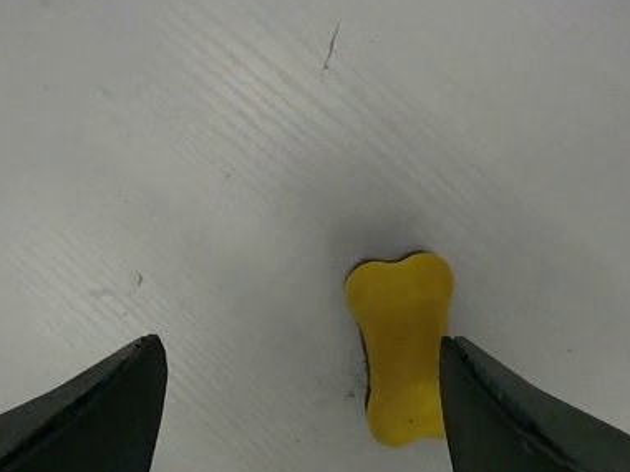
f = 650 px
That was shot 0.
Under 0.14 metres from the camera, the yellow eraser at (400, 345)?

No

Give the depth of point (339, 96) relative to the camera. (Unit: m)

0.249

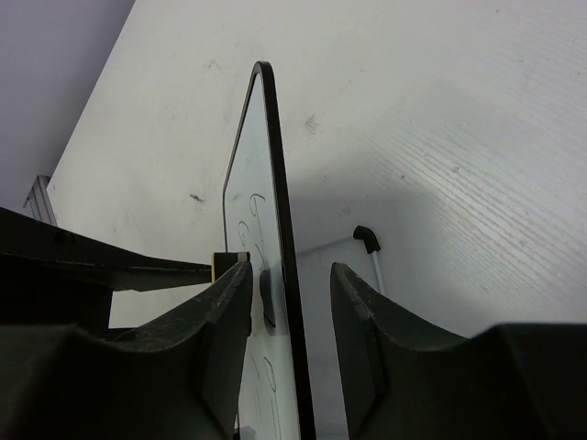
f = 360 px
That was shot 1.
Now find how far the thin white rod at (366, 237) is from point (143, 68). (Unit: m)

0.470

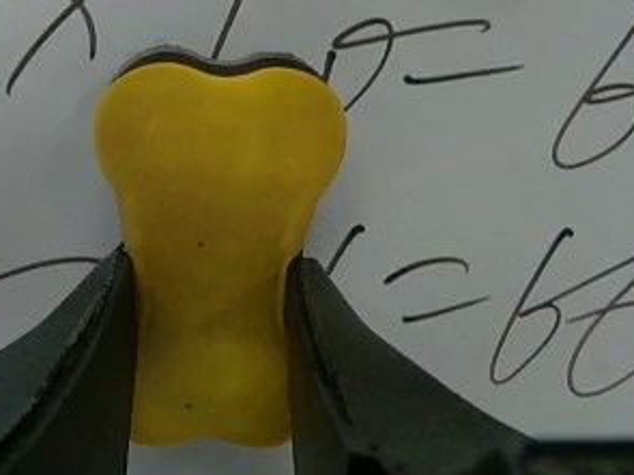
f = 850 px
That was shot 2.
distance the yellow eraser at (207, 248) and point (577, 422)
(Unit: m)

0.117

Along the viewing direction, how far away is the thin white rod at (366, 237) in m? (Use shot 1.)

0.282

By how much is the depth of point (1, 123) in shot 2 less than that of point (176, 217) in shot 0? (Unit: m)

0.095

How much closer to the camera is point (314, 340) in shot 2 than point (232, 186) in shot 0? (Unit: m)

0.138

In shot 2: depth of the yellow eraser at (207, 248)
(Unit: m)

0.140

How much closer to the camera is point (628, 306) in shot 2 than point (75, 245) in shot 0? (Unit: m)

0.048

